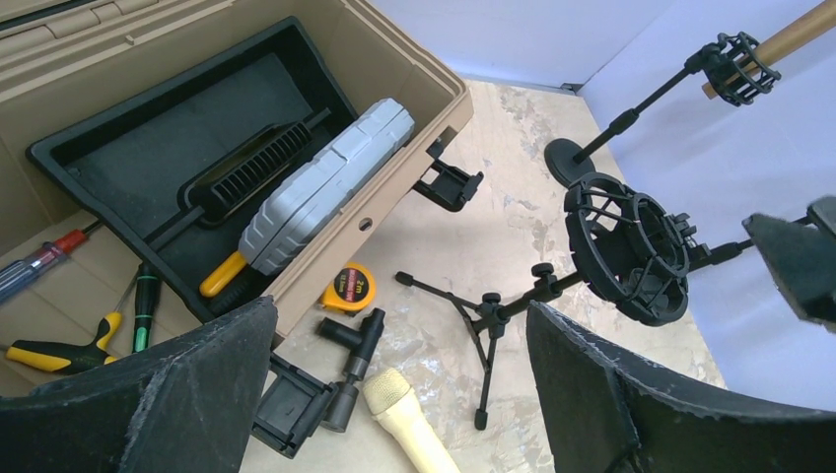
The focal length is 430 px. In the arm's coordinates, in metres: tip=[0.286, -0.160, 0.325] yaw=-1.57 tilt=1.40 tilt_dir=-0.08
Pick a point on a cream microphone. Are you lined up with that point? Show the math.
Cream microphone: pixel (387, 389)
Going straight down, the gripper lands at: (305, 396)
Error right in the picture ≈ 0.094 m
Error up in the picture ≈ 0.031 m
Picture right, in the arm's axes = (cos(yaw), sin(yaw)) = (cos(-1.57), sin(-1.57)) = (0.001, -1.000)
Picture up, in the arm's axes = (-sin(yaw), cos(yaw)) = (1.000, 0.001)
Move = error right × picture right + error up × picture up = 0.094 × (0.001, -1.000) + 0.031 × (1.000, 0.001) = (0.031, -0.094) m
Target = tip + move = (0.286, -0.160) + (0.031, -0.094) = (0.317, -0.254) m
Length of the move = √(0.031² + (-0.094)²) = 0.099 m
Lined up (within 0.02 m)? 0.099 ≥ 0.02, so no
